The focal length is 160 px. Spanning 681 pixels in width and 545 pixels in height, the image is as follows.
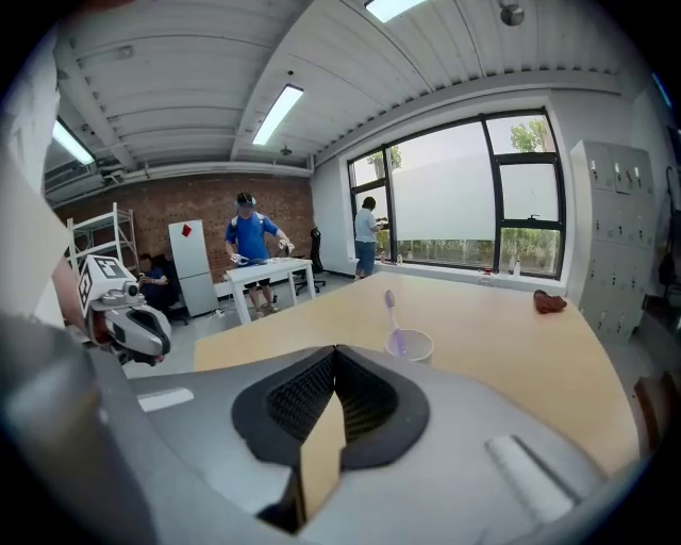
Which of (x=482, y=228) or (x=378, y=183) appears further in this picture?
(x=378, y=183)

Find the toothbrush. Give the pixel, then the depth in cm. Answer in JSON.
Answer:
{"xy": [391, 306], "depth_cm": 27.8}

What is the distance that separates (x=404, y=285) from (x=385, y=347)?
0.55 m

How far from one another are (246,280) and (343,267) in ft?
7.96

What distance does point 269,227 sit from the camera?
1.81 m

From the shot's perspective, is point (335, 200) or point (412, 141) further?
point (335, 200)

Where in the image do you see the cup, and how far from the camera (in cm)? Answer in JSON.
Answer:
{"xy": [410, 344], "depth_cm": 26.2}

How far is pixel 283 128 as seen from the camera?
2004mm

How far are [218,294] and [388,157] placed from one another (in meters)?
3.97

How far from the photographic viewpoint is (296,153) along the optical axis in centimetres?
293.7

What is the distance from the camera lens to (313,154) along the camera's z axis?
311.8cm

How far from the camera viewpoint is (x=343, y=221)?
10.468 feet

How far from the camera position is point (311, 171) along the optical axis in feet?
10.49

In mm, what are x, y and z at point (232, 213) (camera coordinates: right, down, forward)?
(-2015, -998, 2644)

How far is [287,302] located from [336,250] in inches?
63.86

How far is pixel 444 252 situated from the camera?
217.8 centimetres

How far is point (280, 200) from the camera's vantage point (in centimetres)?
323.6

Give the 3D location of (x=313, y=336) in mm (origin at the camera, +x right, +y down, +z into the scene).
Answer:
(-71, 199, 425)
